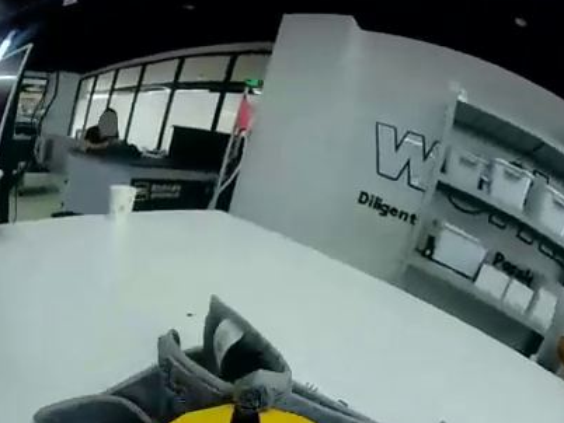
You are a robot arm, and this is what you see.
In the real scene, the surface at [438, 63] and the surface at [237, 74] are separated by 251.3 cm, point to point.
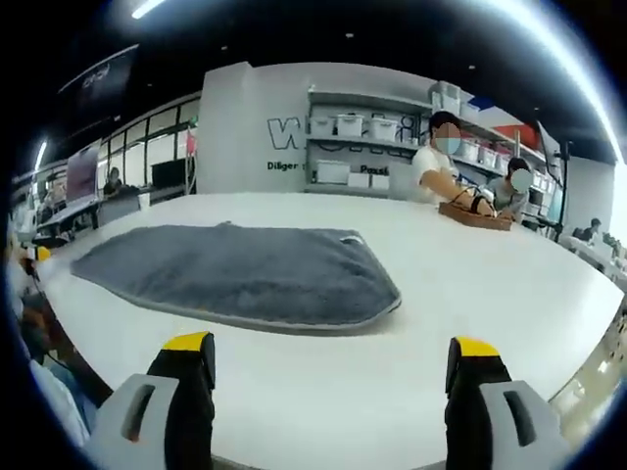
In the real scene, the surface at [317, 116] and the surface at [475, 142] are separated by 250.5 cm, point to point.
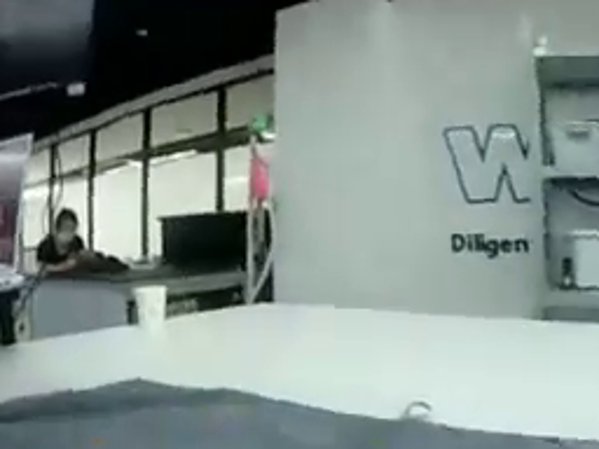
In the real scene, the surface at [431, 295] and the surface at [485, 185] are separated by 72.6 cm, point to point.
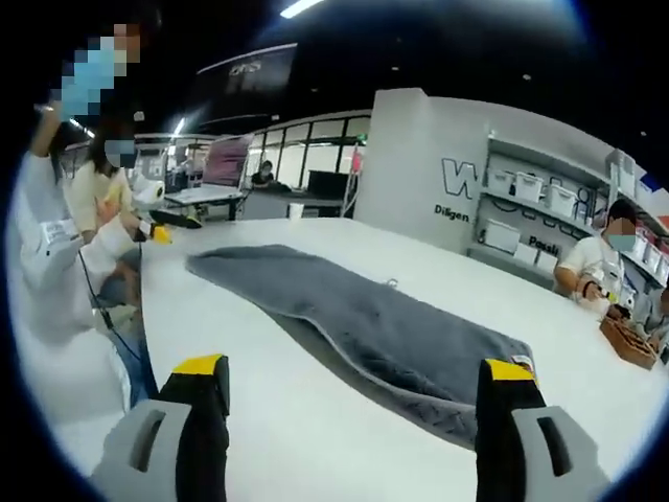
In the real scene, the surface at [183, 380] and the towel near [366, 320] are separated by 30.5 cm, point to point.
